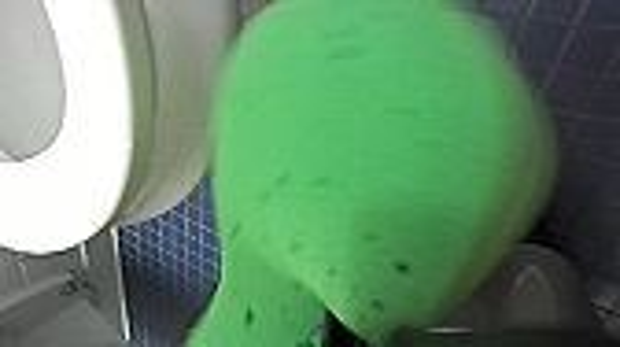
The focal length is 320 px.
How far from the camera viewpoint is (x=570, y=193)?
430 millimetres

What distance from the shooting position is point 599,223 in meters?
0.429

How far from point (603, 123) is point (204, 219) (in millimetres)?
783

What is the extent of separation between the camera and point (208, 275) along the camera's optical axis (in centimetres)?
91.7

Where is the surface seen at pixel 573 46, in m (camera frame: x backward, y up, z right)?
(-0.373, 0.152, 0.318)

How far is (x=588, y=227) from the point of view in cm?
43.7

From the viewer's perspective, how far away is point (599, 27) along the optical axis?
35.7 cm

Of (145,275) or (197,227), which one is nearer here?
(197,227)

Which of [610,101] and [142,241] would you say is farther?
[142,241]

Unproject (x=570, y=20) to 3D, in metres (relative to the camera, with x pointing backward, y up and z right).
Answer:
(-0.366, 0.179, 0.308)

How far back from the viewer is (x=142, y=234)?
3.278 feet

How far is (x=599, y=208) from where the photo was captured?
423mm

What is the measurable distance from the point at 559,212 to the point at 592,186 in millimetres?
51

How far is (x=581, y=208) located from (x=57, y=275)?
1251 mm

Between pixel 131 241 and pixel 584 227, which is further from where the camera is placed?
pixel 131 241

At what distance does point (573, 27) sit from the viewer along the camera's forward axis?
367mm

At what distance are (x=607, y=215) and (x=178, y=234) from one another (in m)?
0.904
